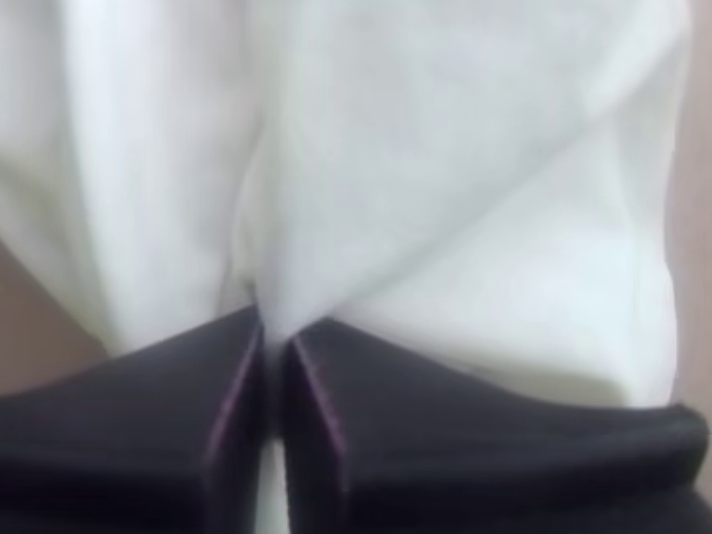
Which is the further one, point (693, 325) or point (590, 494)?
point (693, 325)

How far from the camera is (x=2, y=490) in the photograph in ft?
0.12

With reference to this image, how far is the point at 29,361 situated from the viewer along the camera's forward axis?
221 mm

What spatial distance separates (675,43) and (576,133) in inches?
2.24

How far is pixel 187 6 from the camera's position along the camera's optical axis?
144 mm

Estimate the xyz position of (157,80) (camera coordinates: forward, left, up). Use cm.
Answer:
(13.8, 4.8, 4.5)

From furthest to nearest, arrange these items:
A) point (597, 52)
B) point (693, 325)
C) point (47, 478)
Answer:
1. point (693, 325)
2. point (597, 52)
3. point (47, 478)

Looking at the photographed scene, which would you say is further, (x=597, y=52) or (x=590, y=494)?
(x=597, y=52)

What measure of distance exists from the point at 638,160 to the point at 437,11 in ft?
0.26

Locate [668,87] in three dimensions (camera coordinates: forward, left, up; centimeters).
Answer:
(16.6, -9.8, 5.1)

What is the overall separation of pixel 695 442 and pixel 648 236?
0.14 metres

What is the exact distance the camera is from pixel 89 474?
38mm

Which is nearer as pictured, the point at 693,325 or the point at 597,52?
the point at 597,52

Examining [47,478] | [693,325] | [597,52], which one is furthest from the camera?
[693,325]

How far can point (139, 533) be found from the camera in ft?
0.13

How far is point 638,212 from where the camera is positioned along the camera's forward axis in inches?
6.67

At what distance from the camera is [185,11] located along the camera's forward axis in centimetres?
14.4

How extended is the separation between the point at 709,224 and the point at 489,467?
0.17 meters

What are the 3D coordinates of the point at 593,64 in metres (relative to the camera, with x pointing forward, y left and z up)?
(0.150, -0.066, 0.052)

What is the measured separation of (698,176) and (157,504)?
0.19 m

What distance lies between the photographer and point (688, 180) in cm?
17.2

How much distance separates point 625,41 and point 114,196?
14.7cm

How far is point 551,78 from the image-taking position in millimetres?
142
